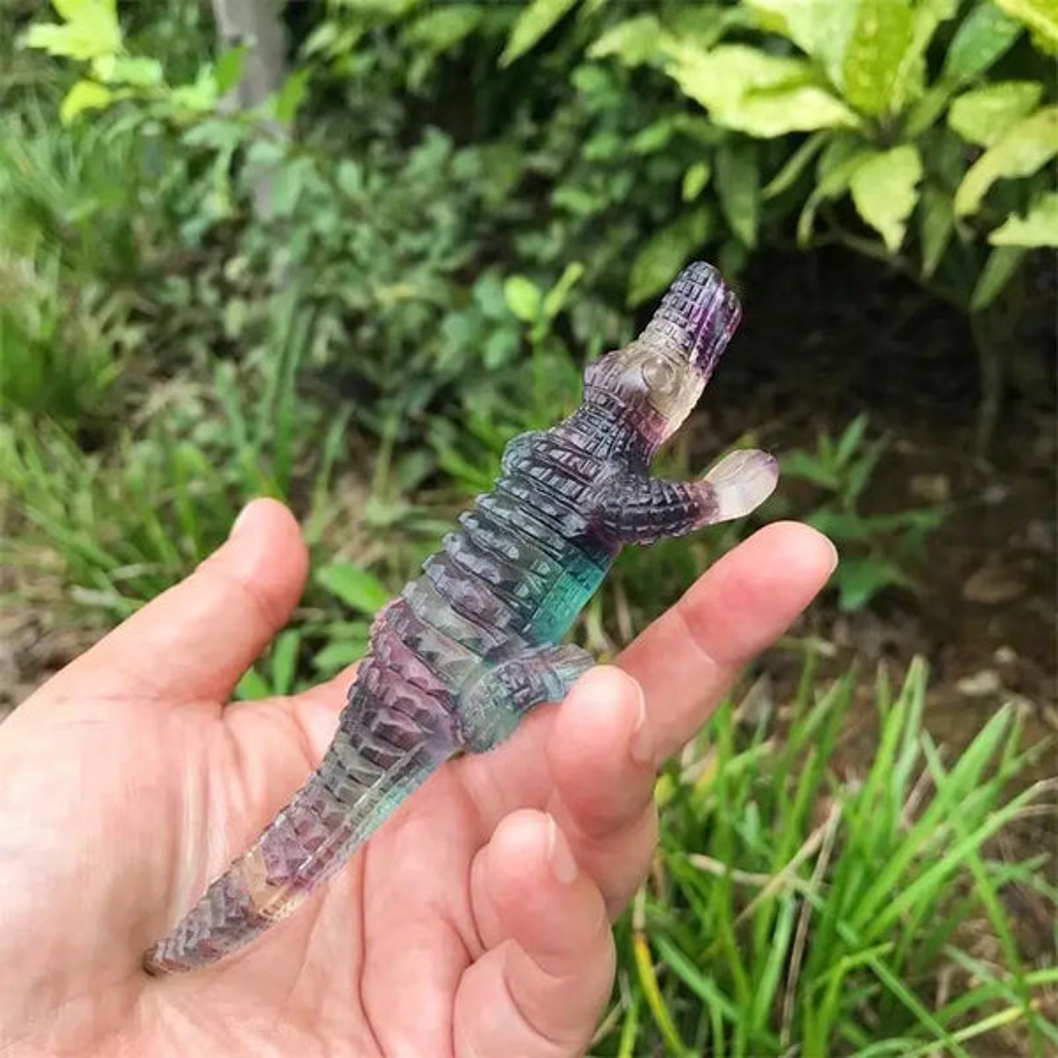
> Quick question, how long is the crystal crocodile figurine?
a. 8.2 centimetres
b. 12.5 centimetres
b.
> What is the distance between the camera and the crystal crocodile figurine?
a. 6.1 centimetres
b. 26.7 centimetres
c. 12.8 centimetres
b.
